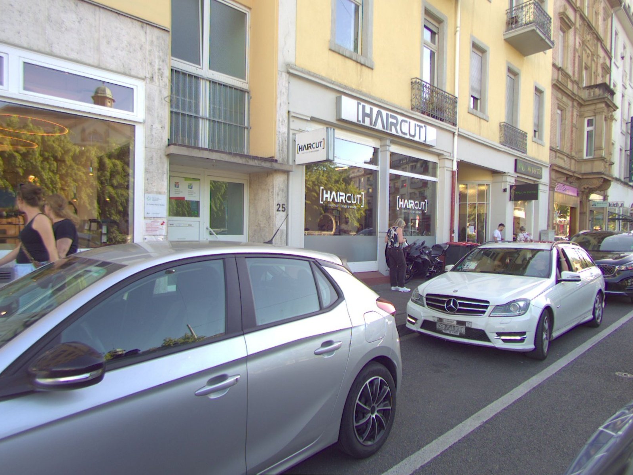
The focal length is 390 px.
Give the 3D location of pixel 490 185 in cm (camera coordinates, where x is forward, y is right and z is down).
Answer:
(1601, 688, -202)

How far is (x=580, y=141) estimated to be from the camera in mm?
21937

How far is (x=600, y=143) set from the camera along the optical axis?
2139 cm

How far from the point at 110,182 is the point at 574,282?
313 inches

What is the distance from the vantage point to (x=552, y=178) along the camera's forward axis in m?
18.8

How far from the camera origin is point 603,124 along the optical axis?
69.8 ft

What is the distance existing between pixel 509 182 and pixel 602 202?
11567 millimetres

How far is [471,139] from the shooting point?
43.5ft

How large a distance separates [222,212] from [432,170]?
21.7 feet

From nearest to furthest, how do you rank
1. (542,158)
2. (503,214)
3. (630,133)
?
(503,214) < (542,158) < (630,133)

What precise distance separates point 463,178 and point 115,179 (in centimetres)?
1296

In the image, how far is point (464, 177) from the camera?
15.8 metres

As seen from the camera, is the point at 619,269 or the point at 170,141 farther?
the point at 619,269

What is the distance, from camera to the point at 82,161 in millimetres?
8984

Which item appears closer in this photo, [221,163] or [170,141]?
[170,141]

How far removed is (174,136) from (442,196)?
27.4ft

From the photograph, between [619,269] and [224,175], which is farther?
[619,269]

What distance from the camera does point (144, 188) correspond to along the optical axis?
5.92 meters

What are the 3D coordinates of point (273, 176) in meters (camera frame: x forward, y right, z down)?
(7.69, -0.86, -1.16)

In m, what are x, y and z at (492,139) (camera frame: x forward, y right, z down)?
(13.94, 6.08, -3.29)

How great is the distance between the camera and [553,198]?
1891 cm

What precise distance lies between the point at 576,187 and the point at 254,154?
2055 centimetres

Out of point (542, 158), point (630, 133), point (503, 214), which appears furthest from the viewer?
point (630, 133)
